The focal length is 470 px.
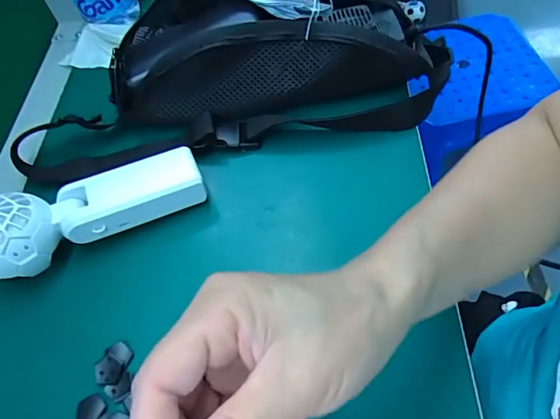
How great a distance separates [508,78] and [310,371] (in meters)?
0.820

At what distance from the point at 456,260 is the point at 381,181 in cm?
15.8

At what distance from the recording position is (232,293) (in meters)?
0.176

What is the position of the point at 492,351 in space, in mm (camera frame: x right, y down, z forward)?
(157, 105, 349)

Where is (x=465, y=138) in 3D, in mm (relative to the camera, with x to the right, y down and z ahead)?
(329, -126, 824)

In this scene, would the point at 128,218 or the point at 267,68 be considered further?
the point at 267,68

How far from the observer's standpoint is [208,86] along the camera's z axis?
0.407 m

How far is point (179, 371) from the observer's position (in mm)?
164

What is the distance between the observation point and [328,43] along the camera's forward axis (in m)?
0.382

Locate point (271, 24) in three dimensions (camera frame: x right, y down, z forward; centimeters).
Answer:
(-0.7, -15.4, 38.5)

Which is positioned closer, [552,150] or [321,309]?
[321,309]

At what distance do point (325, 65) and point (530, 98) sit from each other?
575mm

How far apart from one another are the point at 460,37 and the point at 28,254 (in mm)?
893

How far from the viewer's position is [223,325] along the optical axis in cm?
17.2

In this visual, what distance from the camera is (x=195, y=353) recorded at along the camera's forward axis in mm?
167

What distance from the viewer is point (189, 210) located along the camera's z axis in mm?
381

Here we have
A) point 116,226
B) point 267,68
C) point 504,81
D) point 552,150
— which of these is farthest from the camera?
point 504,81

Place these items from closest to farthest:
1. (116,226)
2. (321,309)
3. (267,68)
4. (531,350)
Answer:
(321,309) → (531,350) → (116,226) → (267,68)

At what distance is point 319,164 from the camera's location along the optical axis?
1.271 ft

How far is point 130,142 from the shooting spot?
0.429m

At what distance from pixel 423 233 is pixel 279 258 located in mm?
140

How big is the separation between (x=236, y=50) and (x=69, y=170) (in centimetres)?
18.2
